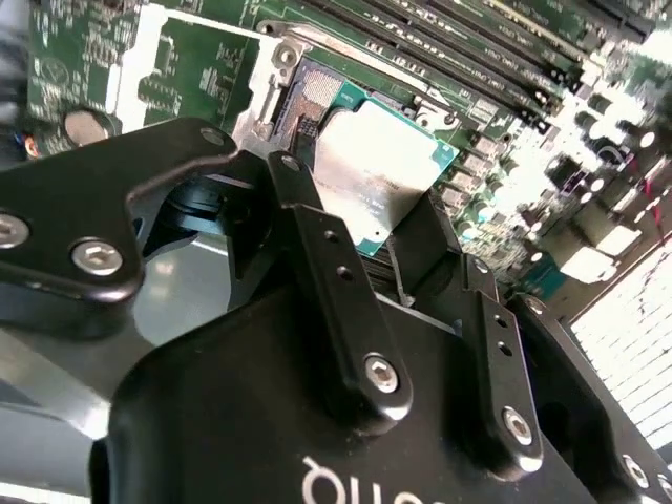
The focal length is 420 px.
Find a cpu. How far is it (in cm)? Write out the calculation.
Position in the image: (374, 168)
Edge pixels: (316, 142), (414, 204)
Size in the image = sqrt((414 - 316)**2 + (204 - 142)**2) = 116 px
Real size ~ 4.4 cm
Depth = focal length * real size / size in the image = 420 * 4.4 / 116 = 15.9 cm
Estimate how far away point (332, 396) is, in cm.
6.6
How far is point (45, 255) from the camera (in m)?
0.06
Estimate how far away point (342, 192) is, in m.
0.15
